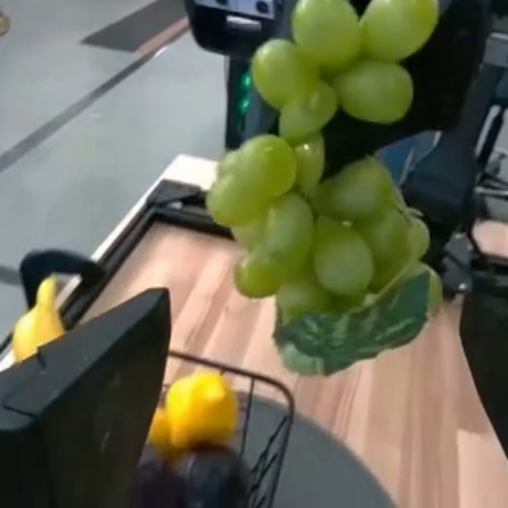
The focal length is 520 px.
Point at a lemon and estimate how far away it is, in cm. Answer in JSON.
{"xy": [201, 403], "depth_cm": 33.9}
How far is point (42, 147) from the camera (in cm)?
244.3
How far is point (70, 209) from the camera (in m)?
2.081
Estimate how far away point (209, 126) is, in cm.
274.1
